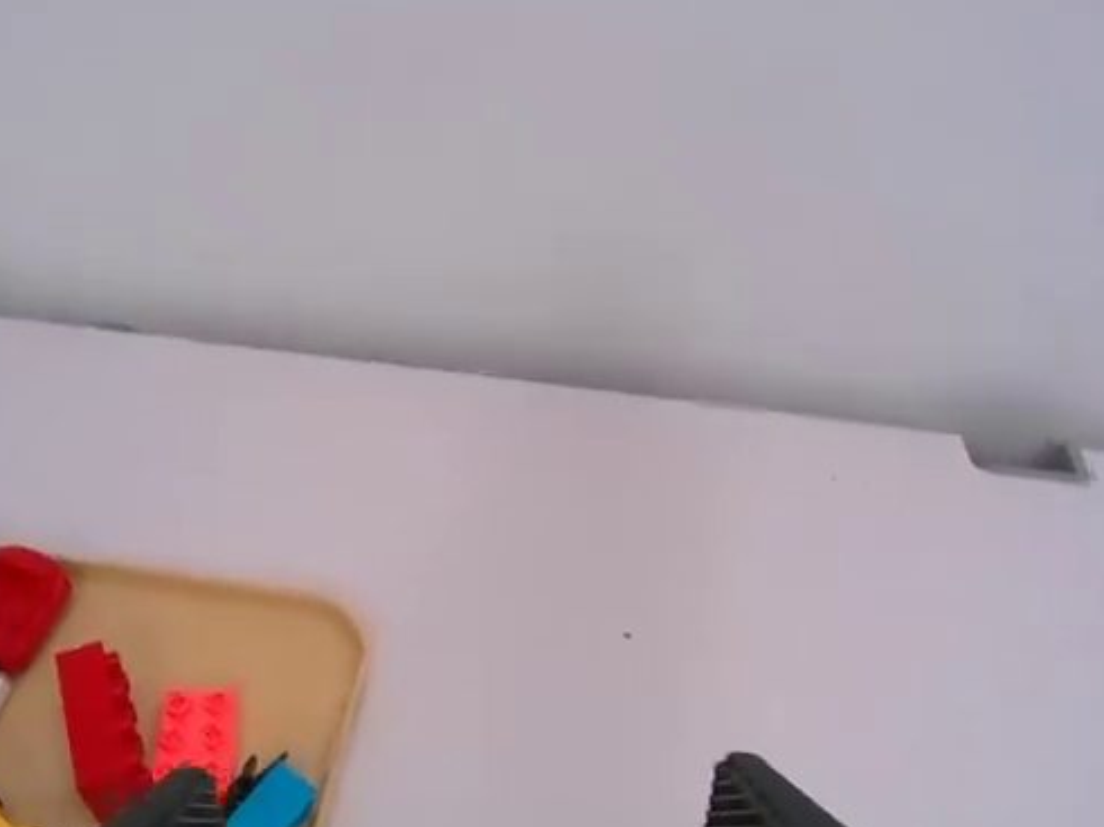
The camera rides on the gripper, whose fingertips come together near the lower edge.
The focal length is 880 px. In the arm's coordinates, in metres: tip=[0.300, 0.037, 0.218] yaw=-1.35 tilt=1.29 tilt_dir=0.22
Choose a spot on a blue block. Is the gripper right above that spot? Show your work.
Blue block: at (268, 810)
Going straight down, the gripper lands: below the picture
Error right in the picture ≈ -0.068 m
Error up in the picture ≈ 0.113 m
Picture right, in the arm's axes = (cos(yaw), sin(yaw)) = (cos(-1.35), sin(-1.35)) = (0.219, -0.976)
Picture up, in the arm's axes = (-sin(yaw), cos(yaw)) = (0.976, 0.219)
Move = error right × picture right + error up × picture up = -0.068 × (0.219, -0.976) + 0.113 × (0.976, 0.219) = (0.095, 0.091) m
Goal = tip + move = (0.300, 0.037) + (0.095, 0.091) = (0.395, 0.128) m
Length of the move = √(0.095² + 0.091²) = 0.132 m
Lined up (within 0.02 m)? 0.132 ≥ 0.02, so no
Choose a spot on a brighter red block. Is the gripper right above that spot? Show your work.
Brighter red block: at (198, 733)
Going straight down, the gripper lands: below the picture
Error right in the picture ≈ -0.106 m
Error up in the picture ≈ 0.155 m
Picture right, in the arm's axes = (cos(yaw), sin(yaw)) = (cos(-1.35), sin(-1.35)) = (0.219, -0.976)
Picture up, in the arm's axes = (-sin(yaw), cos(yaw)) = (0.976, 0.219)
Move = error right × picture right + error up × picture up = -0.106 × (0.219, -0.976) + 0.155 × (0.976, 0.219) = (0.128, 0.137) m
Goal = tip + move = (0.300, 0.037) + (0.128, 0.137) = (0.428, 0.174) m
Length of the move = √(0.128² + 0.137²) = 0.187 m
Lined up (within 0.02 m)? 0.187 ≥ 0.02, so no
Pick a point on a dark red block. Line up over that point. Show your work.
Dark red block: at (102, 729)
Going straight down, the gripper lands: below the picture
Error right in the picture ≈ -0.138 m
Error up in the picture ≈ 0.144 m
Picture right, in the arm's axes = (cos(yaw), sin(yaw)) = (cos(-1.35), sin(-1.35)) = (0.219, -0.976)
Picture up, in the arm's axes = (-sin(yaw), cos(yaw)) = (0.976, 0.219)
Move = error right × picture right + error up × picture up = -0.138 × (0.219, -0.976) + 0.144 × (0.976, 0.219) = (0.110, 0.166) m
Goal = tip + move = (0.300, 0.037) + (0.110, 0.166) = (0.410, 0.203) m
Length of the move = √(0.110² + 0.166²) = 0.199 m
Lined up before moving (within 0.02 m)? 0.199 ≥ 0.02, so no
